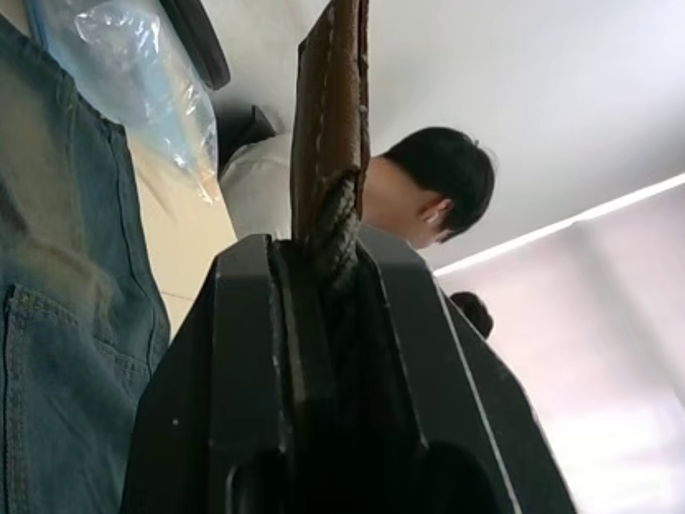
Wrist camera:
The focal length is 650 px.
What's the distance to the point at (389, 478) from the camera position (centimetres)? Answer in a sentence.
The range from the camera to the point at (389, 478) is 6.1 cm.
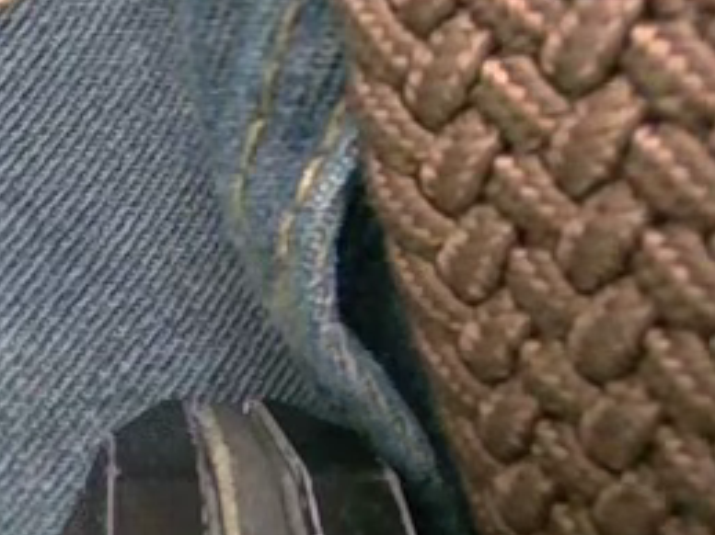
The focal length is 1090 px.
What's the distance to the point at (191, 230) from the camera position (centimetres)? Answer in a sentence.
The range from the camera to the point at (191, 230) is 9.5 cm.
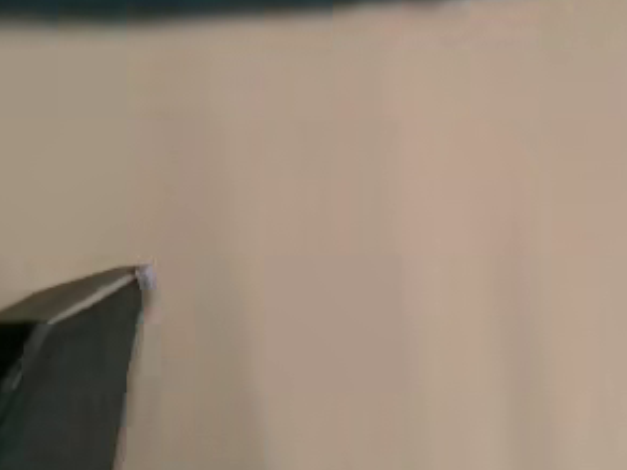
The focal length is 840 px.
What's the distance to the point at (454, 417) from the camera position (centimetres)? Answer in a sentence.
The range from the camera to the point at (454, 417) is 18.7 cm.
